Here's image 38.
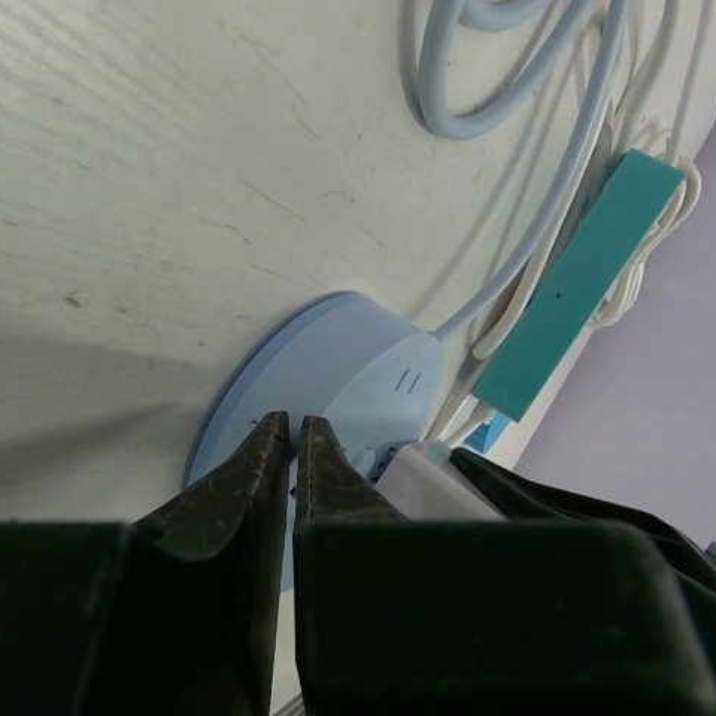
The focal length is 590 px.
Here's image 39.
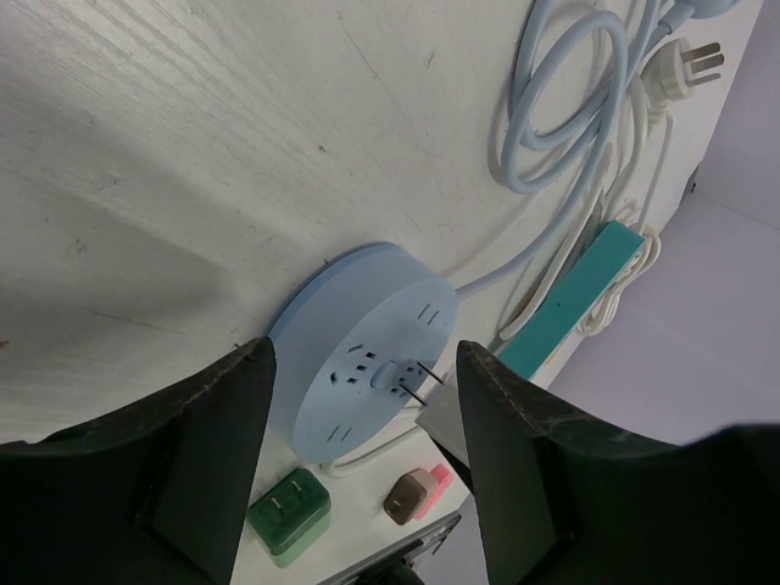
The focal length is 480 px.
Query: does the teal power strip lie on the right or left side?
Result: right
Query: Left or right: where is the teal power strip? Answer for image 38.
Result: right
